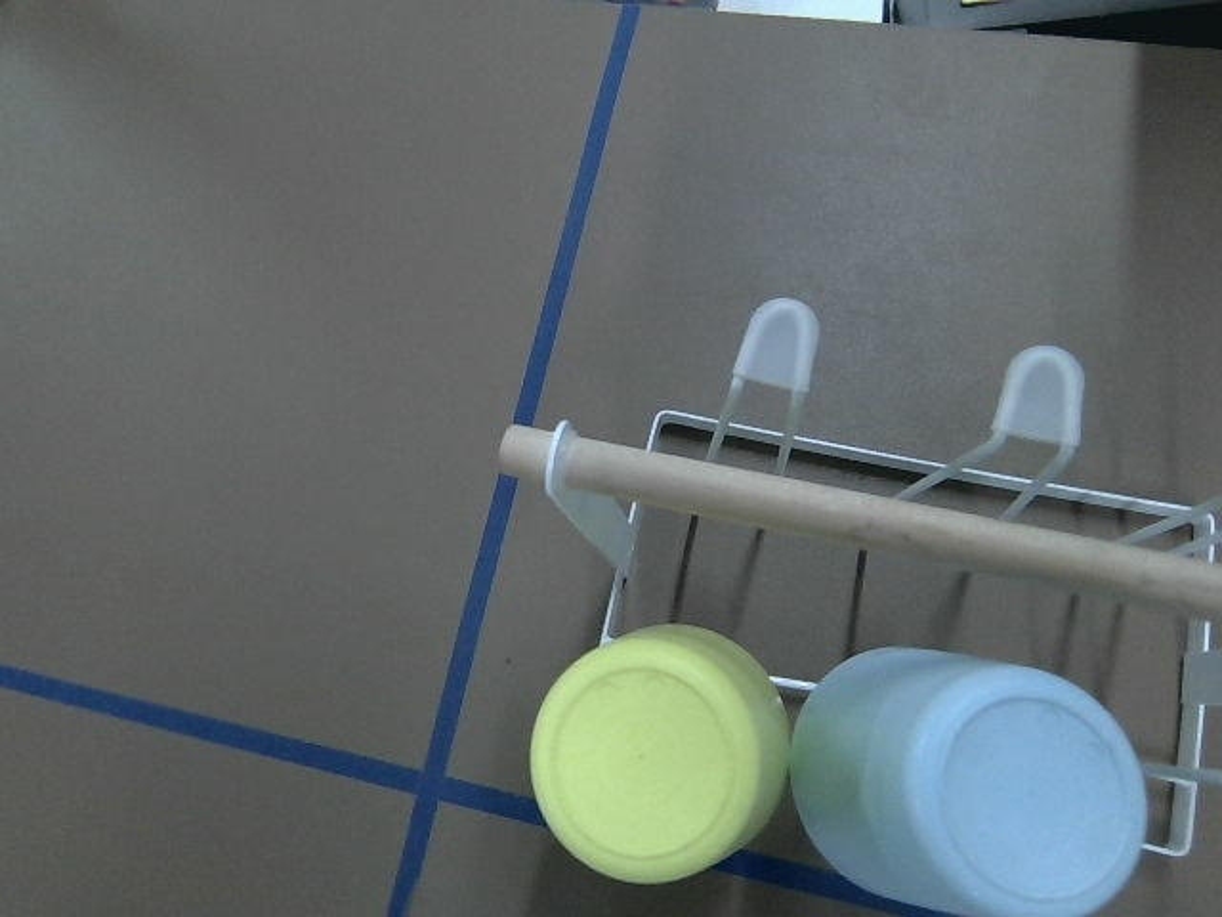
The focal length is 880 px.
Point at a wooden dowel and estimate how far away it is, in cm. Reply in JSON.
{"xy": [684, 486], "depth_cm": 21.5}
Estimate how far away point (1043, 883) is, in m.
0.193
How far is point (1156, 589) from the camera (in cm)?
19.3
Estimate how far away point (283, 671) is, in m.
0.397
